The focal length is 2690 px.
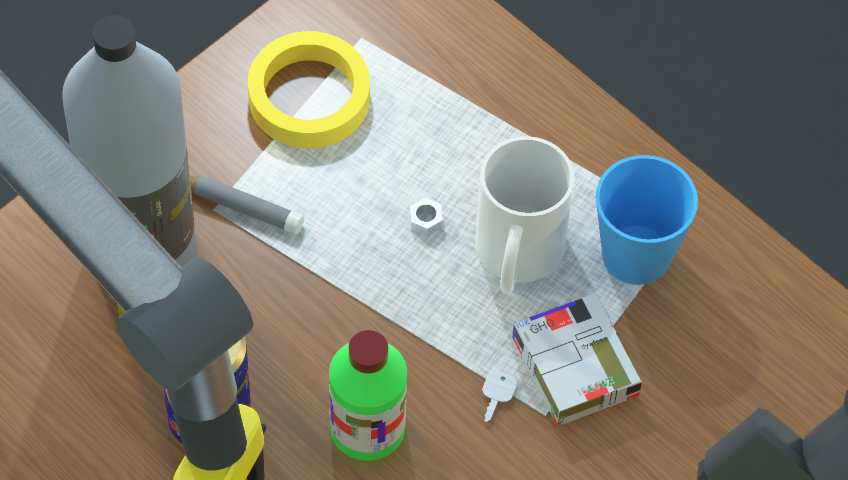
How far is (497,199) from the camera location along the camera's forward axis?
7.240 feet

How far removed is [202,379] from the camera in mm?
1701

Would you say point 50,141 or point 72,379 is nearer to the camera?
point 50,141

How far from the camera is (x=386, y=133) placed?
7.429 ft

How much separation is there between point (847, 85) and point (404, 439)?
1236 millimetres

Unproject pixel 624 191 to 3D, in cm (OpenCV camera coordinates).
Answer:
(16.2, -3.9, 218.0)

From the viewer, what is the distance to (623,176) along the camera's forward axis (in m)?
2.164

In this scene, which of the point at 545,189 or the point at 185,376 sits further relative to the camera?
the point at 545,189

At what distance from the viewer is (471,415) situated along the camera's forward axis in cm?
213.4

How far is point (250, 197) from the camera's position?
7.251ft

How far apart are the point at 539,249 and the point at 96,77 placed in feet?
1.323

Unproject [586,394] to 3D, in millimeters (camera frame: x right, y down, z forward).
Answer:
(128, 121, 2115)

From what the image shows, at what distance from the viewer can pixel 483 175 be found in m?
2.122

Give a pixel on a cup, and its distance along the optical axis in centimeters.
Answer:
[643,216], 220.9 centimeters

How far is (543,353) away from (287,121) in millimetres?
300

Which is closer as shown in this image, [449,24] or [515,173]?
[515,173]

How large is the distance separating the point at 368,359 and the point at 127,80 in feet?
0.898

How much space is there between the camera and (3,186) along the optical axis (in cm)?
309.4
